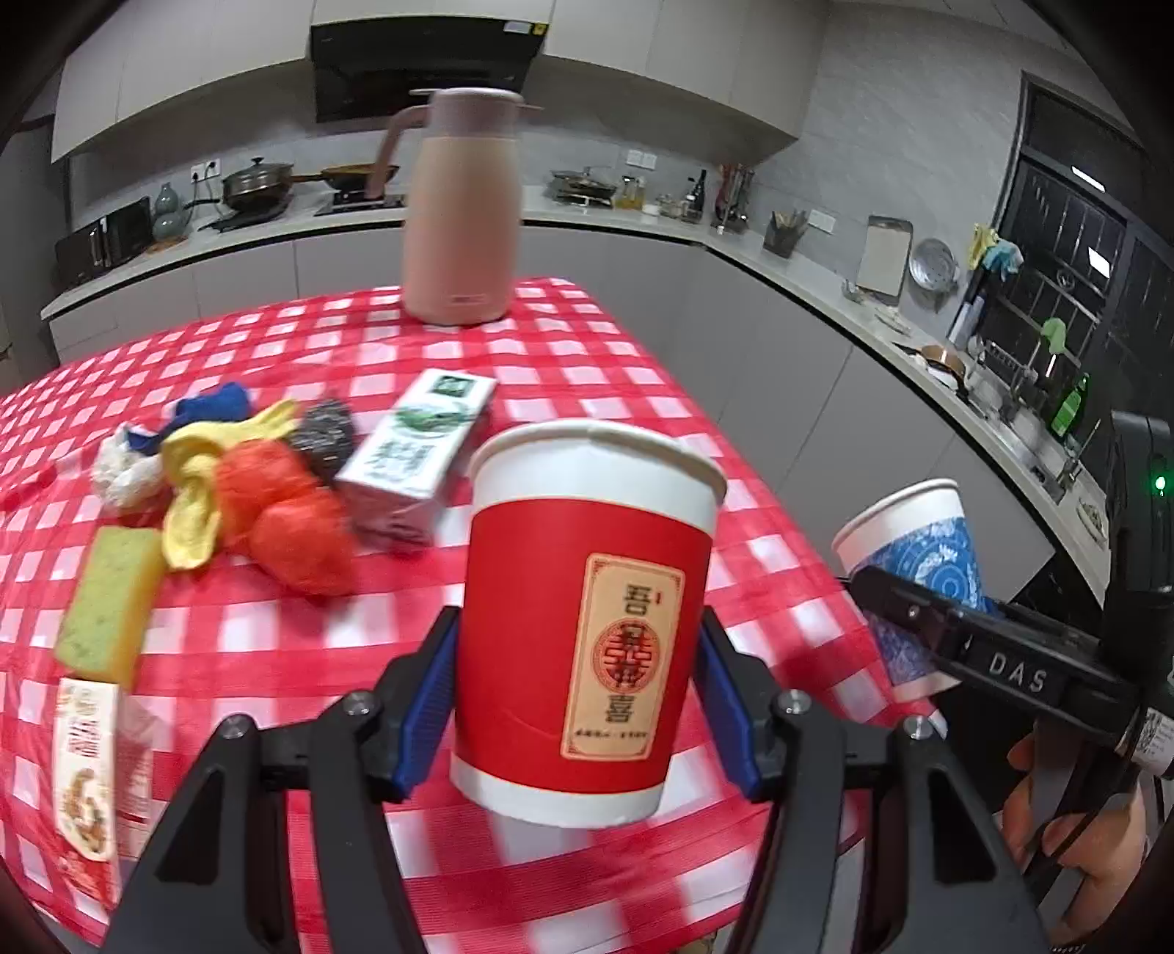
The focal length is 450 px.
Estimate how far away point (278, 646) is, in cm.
17.9
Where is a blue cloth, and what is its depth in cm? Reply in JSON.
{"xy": [226, 402], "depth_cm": 24.6}
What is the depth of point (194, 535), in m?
0.19
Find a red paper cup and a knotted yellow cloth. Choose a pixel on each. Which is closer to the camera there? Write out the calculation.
Red paper cup: pixel (593, 518), depth: about 9.0 cm
Knotted yellow cloth: pixel (193, 452), depth: about 19.2 cm
Depths: 9.0 < 19.2
Closer: red paper cup
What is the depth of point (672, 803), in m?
0.16
